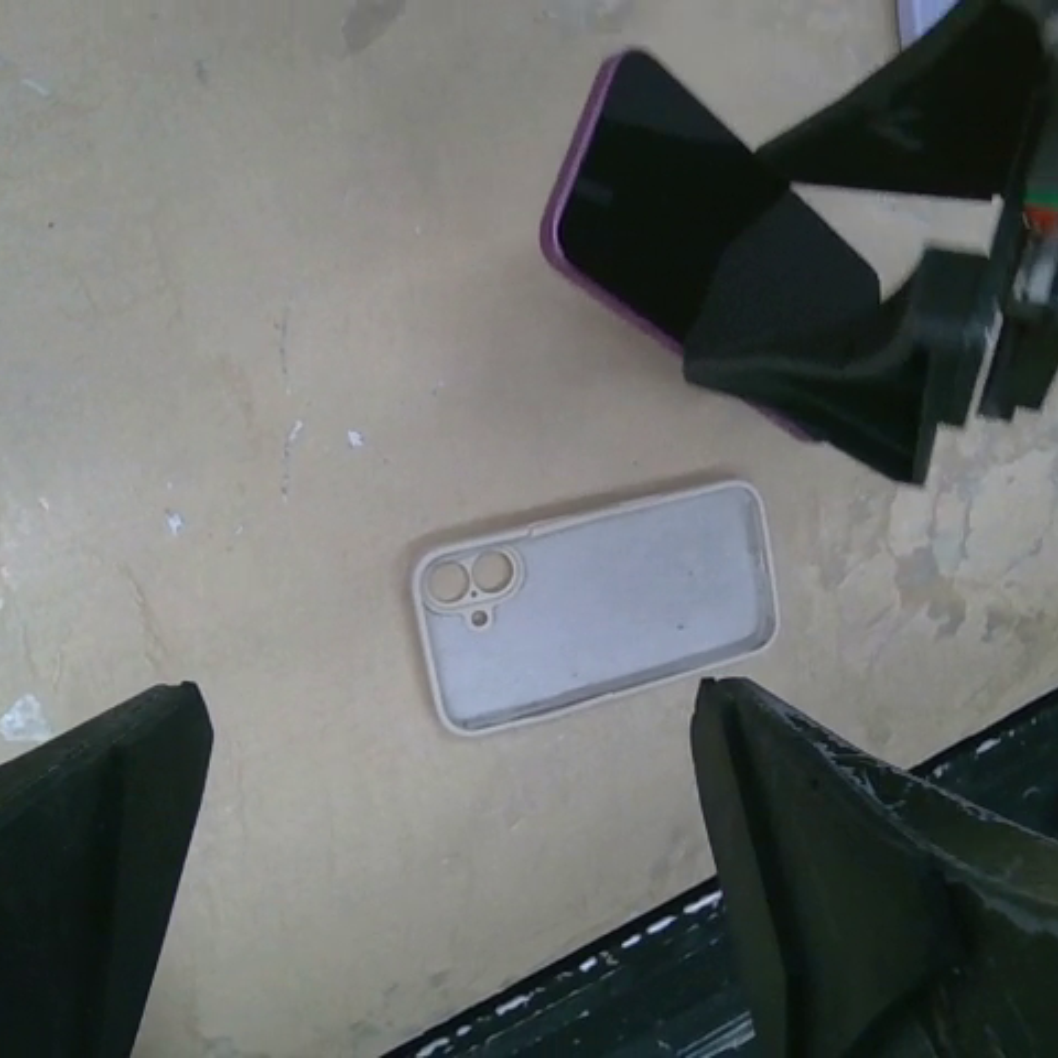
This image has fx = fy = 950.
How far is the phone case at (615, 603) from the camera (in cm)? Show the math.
Physical span ≈ 15.2 cm
Edges: (424, 648), (770, 568)
Apparent span = √((770 − 424)² + (648 − 568)²) = 355 px
Depth = focal length × physical span / apparent span = 950 × 15.2 / 355 = 40.7 cm
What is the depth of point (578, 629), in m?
0.382
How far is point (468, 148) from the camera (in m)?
0.355
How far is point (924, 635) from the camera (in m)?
0.436
